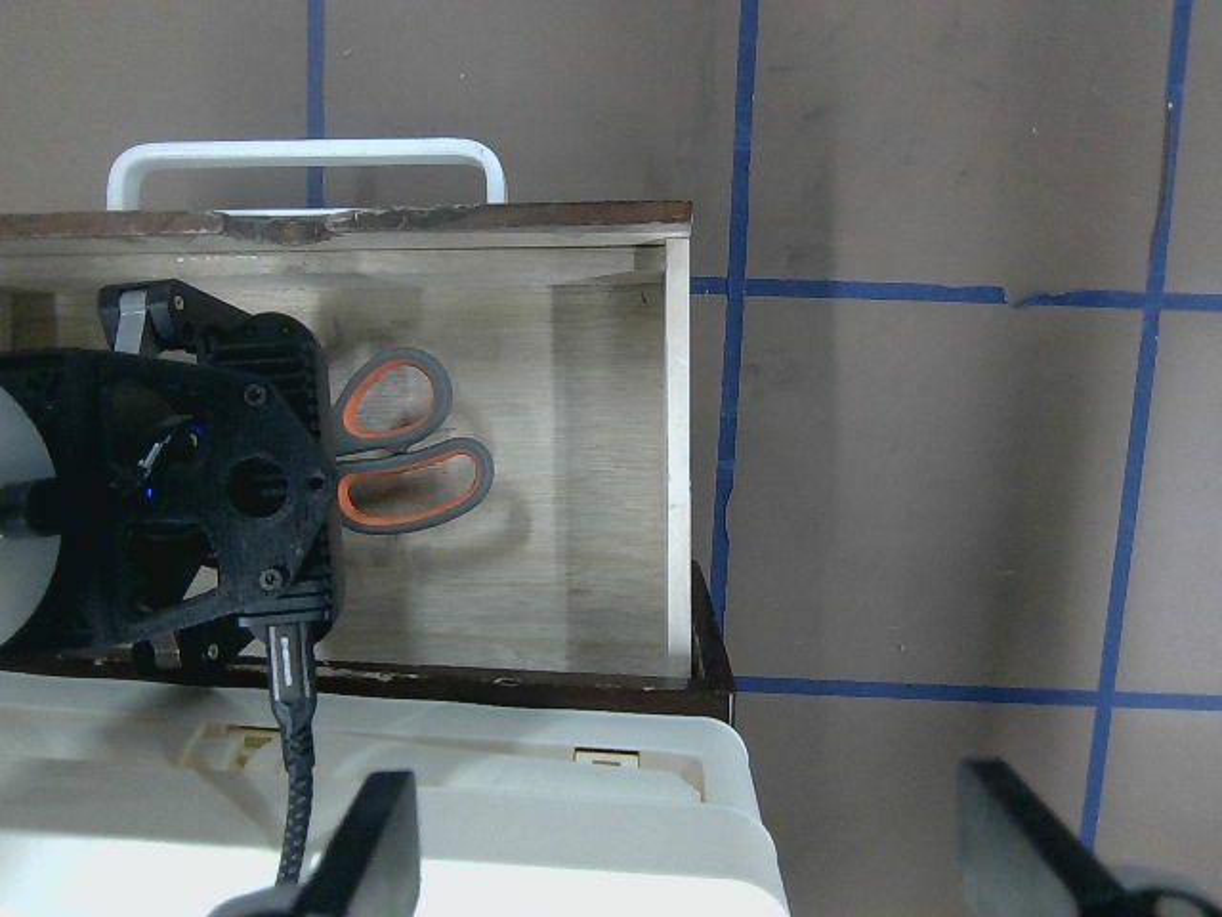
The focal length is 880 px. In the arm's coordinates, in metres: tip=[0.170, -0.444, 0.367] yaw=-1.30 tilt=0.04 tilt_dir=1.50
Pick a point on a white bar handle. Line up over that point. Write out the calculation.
White bar handle: at (125, 170)
Going straight down, the gripper lands at: (665, 563)
Gap right in the image ≈ -0.255 m
Gap up in the image ≈ 0.179 m
Image right, in the arm's axes = (cos(yaw), sin(yaw)) = (cos(-1.30), sin(-1.30)) = (0.267, -0.964)
Image up, in the arm's axes = (-sin(yaw), cos(yaw)) = (0.964, 0.267)
Move = gap right × image right + gap up × image up = -0.255 × (0.267, -0.964) + 0.179 × (0.964, 0.267) = (0.104, 0.294) m
Target = tip + move = (0.170, -0.444) + (0.104, 0.294) = (0.274, -0.150) m
Length of the move = √(0.104² + 0.294²) = 0.312 m
Lined up before the move (within 0.02 m)? 0.312 ≥ 0.02, so no
